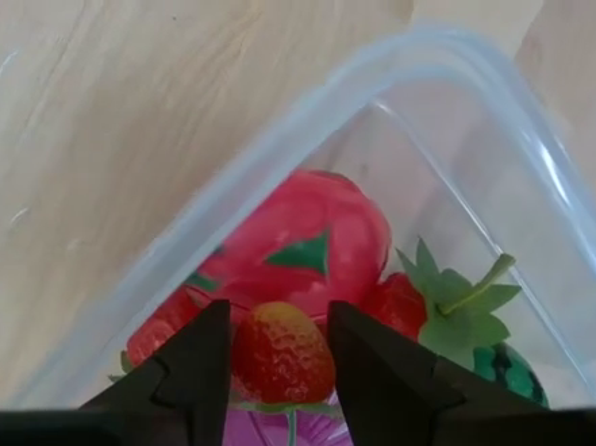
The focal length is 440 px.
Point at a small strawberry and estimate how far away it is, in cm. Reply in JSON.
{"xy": [280, 354], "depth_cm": 10.1}
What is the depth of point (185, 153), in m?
0.150
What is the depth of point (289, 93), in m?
0.155
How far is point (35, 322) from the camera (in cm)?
14.9
